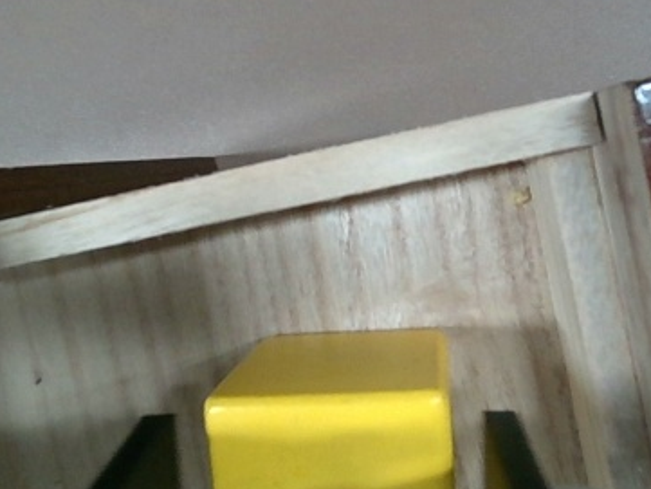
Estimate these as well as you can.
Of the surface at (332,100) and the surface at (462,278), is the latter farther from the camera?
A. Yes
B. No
B.
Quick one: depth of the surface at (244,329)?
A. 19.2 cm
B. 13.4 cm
A.
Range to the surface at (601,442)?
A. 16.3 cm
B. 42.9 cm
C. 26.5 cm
A.
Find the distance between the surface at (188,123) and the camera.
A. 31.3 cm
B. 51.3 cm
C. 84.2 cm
A.
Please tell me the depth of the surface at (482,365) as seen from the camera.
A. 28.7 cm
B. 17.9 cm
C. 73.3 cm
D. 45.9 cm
B.
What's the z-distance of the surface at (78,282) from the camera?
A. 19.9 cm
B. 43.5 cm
A.
